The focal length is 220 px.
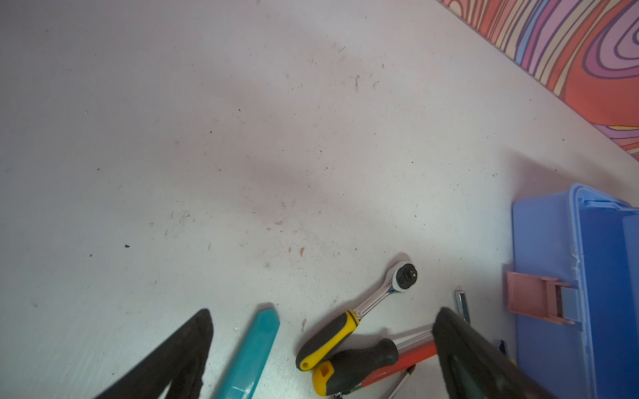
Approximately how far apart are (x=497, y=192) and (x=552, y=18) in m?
0.290

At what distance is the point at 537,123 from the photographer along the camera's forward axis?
15.42 inches

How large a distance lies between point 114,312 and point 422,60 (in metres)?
0.432

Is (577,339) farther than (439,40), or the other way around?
(439,40)

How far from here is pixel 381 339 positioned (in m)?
0.237

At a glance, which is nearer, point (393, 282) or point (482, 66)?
point (393, 282)

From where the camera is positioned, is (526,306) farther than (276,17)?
Yes

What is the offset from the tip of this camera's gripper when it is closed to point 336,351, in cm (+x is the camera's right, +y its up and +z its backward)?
(1.6, -9.3, -12.5)

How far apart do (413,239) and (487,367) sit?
8.34 inches

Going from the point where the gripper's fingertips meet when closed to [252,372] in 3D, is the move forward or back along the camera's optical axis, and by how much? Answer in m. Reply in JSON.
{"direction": "forward", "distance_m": 0.089}

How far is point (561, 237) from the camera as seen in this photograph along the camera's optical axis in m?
0.265

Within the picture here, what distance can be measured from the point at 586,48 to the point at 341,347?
597 millimetres

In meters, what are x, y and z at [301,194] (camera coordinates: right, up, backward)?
(-0.021, 0.001, -0.233)

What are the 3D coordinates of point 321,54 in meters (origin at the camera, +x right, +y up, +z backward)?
(0.000, 0.159, -0.268)

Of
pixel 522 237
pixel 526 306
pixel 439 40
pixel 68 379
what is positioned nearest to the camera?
pixel 68 379

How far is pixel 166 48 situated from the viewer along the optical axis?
212 mm

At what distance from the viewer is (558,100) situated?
16.77 inches

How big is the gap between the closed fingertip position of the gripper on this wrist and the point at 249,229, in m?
0.137

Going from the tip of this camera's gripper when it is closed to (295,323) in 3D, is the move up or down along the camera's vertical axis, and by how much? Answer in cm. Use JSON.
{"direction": "down", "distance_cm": 6.2}

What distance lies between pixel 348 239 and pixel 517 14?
0.458 m

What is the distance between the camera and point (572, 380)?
0.235 metres

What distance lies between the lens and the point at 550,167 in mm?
383

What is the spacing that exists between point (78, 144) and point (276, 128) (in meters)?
0.161

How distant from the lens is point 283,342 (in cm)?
20.6

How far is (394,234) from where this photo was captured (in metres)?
0.262

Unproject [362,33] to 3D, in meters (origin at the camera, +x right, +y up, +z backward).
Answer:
(0.054, 0.201, -0.294)

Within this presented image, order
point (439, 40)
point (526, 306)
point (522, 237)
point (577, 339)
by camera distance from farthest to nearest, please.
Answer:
1. point (439, 40)
2. point (522, 237)
3. point (526, 306)
4. point (577, 339)
